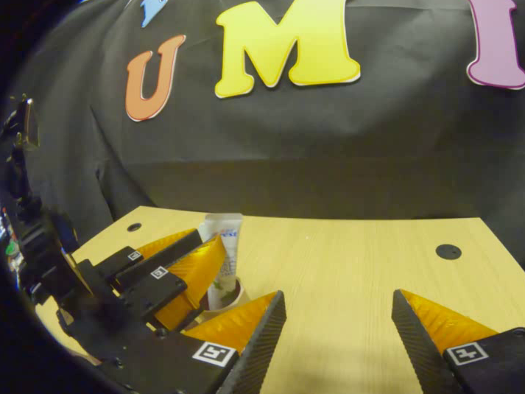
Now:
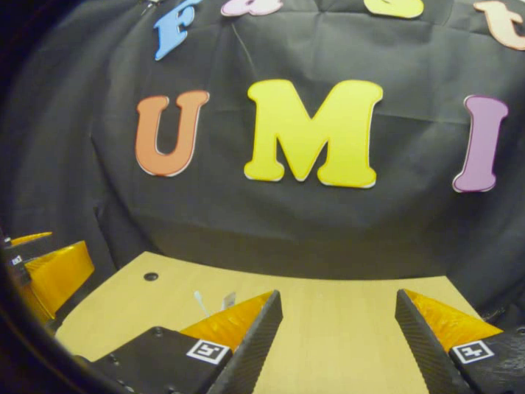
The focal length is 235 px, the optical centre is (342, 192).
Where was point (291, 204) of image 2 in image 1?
[264, 117]
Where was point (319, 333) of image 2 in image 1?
[298, 279]
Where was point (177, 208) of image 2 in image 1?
[158, 151]
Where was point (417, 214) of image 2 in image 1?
[428, 117]
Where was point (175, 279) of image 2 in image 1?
[157, 226]
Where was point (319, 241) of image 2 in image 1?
[307, 161]
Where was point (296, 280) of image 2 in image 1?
[282, 219]
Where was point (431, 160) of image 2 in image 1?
[431, 46]
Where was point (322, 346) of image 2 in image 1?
[298, 297]
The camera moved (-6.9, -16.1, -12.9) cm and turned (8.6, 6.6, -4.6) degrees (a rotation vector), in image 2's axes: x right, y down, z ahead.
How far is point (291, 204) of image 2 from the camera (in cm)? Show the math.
Same point in image 1: (264, 117)
Lens distortion: too large to triangulate
Estimated depth ≈ 60.4 cm
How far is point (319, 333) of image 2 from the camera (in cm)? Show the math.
Same point in image 1: (298, 279)
Lens distortion: too large to triangulate
Estimated depth ≈ 43.2 cm
